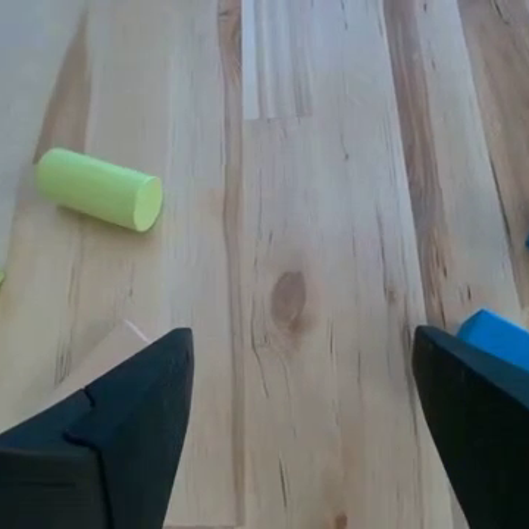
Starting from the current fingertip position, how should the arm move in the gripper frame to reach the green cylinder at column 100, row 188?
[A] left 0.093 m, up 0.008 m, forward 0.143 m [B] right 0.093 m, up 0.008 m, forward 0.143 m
A
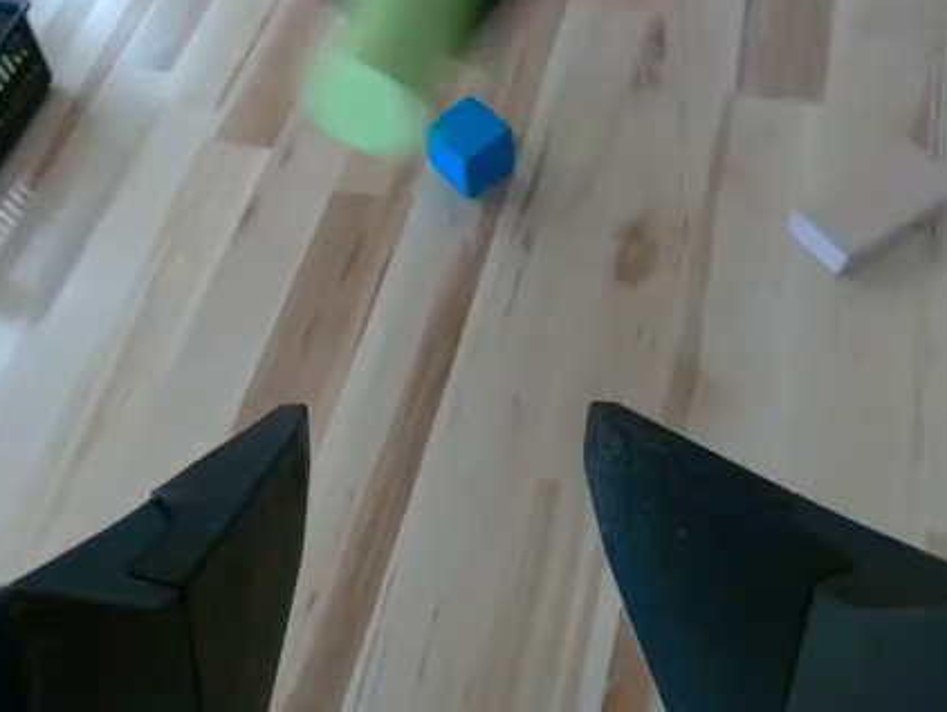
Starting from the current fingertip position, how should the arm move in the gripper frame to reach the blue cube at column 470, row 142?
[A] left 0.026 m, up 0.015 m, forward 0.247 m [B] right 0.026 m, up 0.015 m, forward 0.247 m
B
